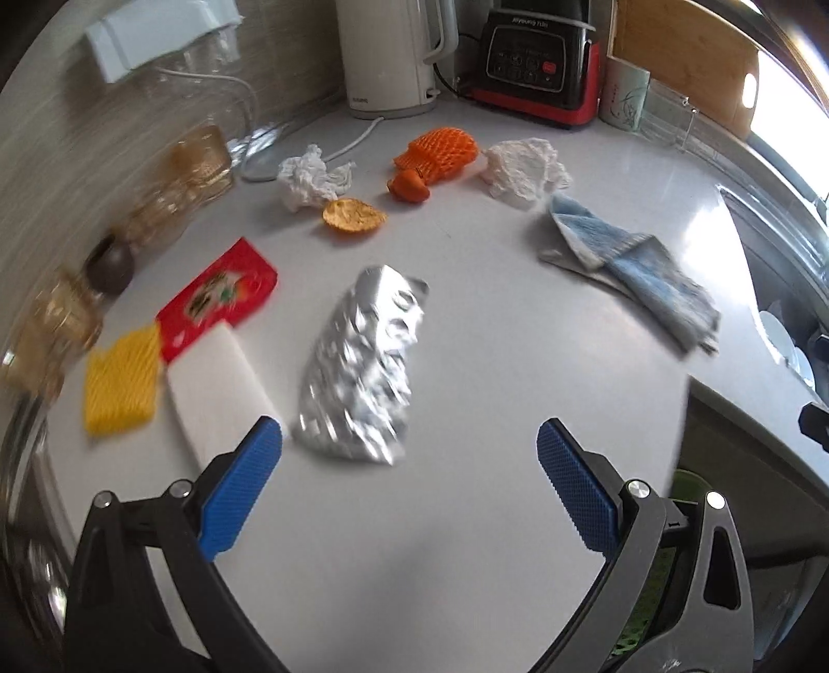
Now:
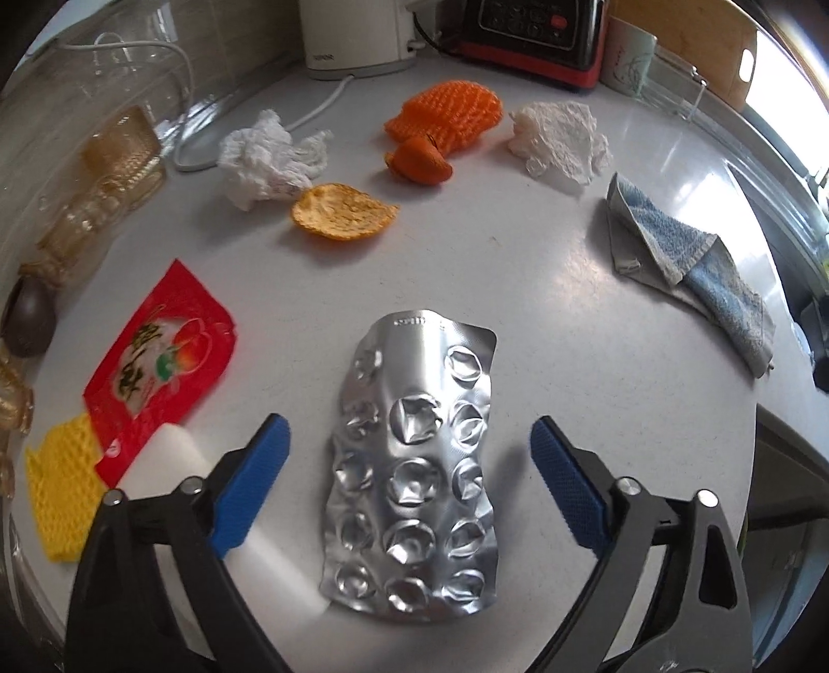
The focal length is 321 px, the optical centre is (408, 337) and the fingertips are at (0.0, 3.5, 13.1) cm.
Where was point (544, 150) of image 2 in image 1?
[503, 177]
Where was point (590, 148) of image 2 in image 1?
[545, 174]
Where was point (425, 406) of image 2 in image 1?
[372, 313]
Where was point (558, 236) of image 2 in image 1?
[500, 235]
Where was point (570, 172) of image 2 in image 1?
[522, 192]
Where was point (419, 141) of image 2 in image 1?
[410, 172]
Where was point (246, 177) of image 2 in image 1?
[295, 189]
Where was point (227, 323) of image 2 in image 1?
[272, 274]
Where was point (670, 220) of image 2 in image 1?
[600, 223]
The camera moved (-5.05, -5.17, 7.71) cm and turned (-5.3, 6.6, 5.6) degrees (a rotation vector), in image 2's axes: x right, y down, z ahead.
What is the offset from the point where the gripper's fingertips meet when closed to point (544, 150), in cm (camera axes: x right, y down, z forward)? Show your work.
Match in image 1: (503, 177)
Lens distortion: too large to triangulate
Depth: about 18.0 cm
Right of the camera: about 9.4 cm
Down from the camera: about -13.0 cm
From the fingertips = (right, down, depth) - fingertips = (9.4, -13.0, 18.0) - (0.0, 3.5, 13.1) = (9.4, -16.5, 4.9) cm
Between the fingers? no
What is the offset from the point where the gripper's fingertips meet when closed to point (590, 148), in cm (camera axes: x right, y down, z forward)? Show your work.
Match in image 1: (545, 174)
Lens distortion: too large to triangulate
Depth: about 17.9 cm
Right of the camera: about 13.6 cm
Down from the camera: about -14.1 cm
From the fingertips = (right, down, depth) - fingertips = (13.6, -14.1, 17.9) - (0.0, 3.5, 13.1) = (13.6, -17.6, 4.8) cm
Between the fingers? no
